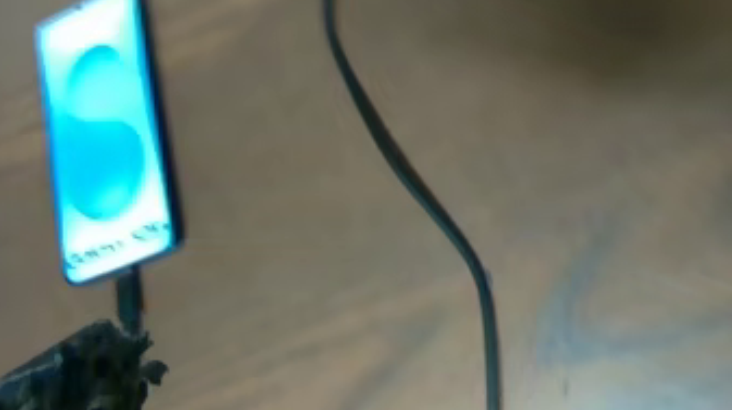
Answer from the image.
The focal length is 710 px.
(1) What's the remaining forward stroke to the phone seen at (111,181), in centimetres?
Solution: 24.9 cm
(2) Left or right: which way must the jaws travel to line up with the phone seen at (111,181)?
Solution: left
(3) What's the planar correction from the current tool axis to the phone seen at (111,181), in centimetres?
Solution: left 18.7 cm and down 12.1 cm
